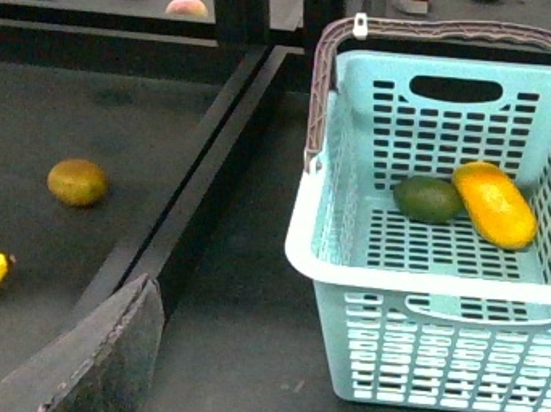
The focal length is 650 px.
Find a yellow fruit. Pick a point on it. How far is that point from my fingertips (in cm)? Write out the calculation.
Where the fingertips would meet: pixel (419, 290), depth ≈ 10.2 cm
Yellow fruit: pixel (500, 211), depth ≈ 73.2 cm
Ahead = object depth − fingertip depth = 73.2 − 10.2 = 63.0 cm
Right of the fingertips ≈ 15.6 cm
Down from the fingertips ≈ 2.5 cm
Straight-line distance = √(ahead² + right² + down²) = √(63.0² + 15.6² + 2.5²) = 65.0 cm
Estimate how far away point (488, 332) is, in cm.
47.1
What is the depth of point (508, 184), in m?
0.751
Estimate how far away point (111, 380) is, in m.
0.082
